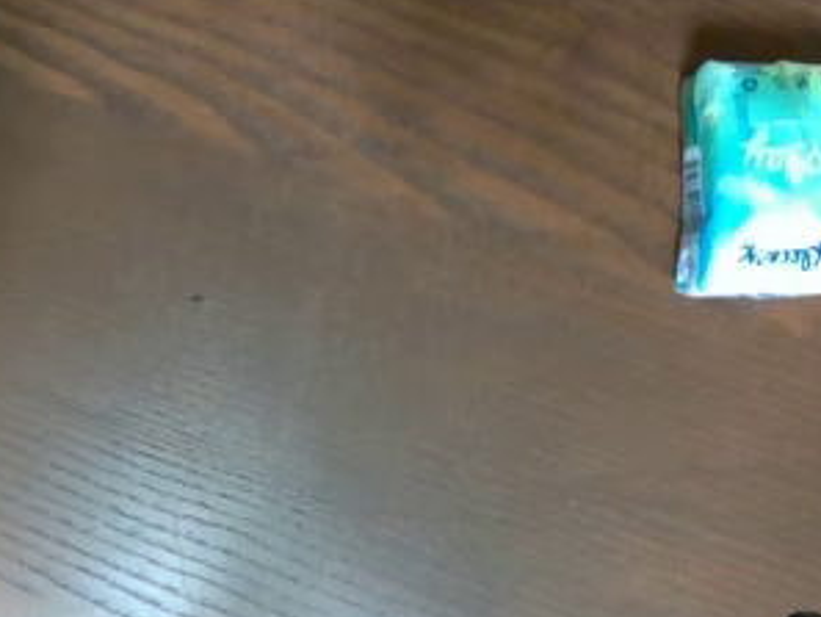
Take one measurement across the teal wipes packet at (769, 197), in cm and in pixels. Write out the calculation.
Actual span ≈ 7.3 cm
Opposite edges: (767, 294), (774, 64)
Span in the image = √((774 - 767)² + (294 - 64)²) = 230 px
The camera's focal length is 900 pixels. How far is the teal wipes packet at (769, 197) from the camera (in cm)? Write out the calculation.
Distance from the camera = focal length · actual span / span in the image = 900 · 7.3 / 230 = 28.6 cm
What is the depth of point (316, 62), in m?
0.32
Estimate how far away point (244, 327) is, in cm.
32.6
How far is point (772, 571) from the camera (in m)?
0.33
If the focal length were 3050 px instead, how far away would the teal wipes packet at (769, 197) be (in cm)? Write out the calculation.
Distance from the camera = focal length · actual span / span in the image = 3050 · 7.3 / 230 = 96.8 cm
